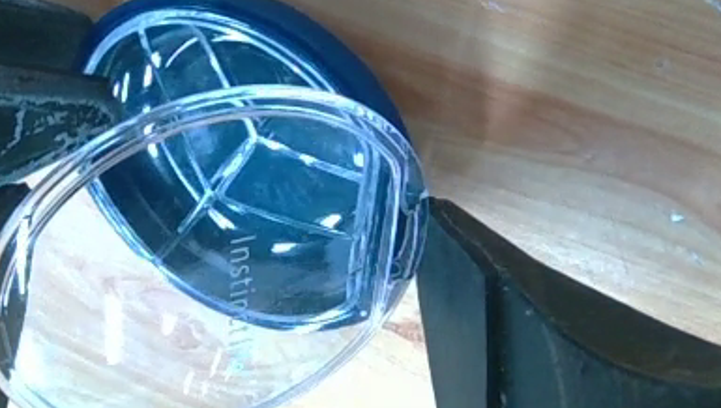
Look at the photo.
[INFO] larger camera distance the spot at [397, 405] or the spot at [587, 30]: the spot at [397, 405]
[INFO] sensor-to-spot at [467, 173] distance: 155 mm
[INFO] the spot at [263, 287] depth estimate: 161 mm
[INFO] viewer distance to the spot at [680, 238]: 150 mm
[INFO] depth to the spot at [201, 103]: 142 mm
